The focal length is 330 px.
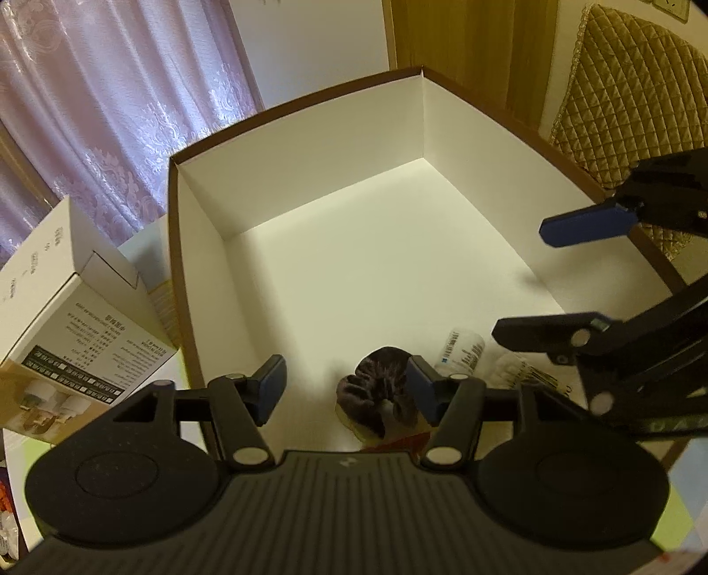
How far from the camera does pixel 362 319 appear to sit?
0.860 feet

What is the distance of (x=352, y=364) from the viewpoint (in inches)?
9.58

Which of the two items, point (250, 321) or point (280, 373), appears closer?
point (280, 373)

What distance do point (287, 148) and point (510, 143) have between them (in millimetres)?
189

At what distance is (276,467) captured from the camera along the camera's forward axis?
0.06 metres

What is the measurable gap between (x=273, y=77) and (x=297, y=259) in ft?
2.73

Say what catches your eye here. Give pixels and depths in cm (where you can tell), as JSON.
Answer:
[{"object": "bottle", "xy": [460, 350], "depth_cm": 21.0}, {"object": "plastic packet", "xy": [527, 376]}]

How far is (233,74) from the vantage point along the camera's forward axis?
974mm

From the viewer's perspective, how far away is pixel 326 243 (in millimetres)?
308

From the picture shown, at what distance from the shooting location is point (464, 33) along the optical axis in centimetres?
40.3

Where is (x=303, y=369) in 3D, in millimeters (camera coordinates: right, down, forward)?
(-34, 67, 246)

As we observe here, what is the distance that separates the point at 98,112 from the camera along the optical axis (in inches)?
30.67

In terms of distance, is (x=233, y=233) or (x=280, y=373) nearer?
(x=280, y=373)

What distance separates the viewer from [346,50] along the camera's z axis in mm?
470

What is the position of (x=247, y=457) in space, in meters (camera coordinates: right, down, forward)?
(-0.021, 0.036, 0.059)

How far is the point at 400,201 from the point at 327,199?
2.98 inches

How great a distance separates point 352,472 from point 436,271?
0.780 feet

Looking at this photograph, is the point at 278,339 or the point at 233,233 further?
the point at 233,233
